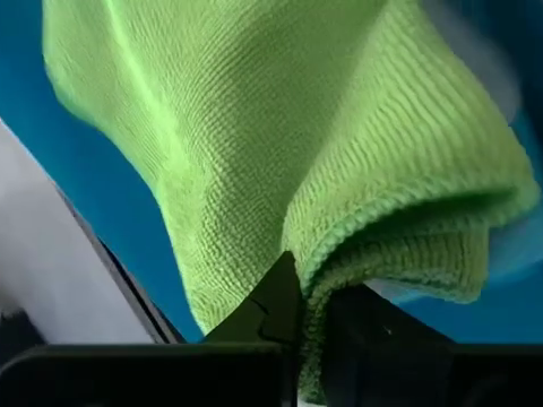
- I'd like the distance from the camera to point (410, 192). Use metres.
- About 0.086 m.
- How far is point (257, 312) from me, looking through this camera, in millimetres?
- About 67 mm.
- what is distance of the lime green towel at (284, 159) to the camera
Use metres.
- About 0.140 m.
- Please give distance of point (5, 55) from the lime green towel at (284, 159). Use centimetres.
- About 17.3 cm.
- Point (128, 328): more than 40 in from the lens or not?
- Yes.
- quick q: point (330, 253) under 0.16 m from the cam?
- Yes.
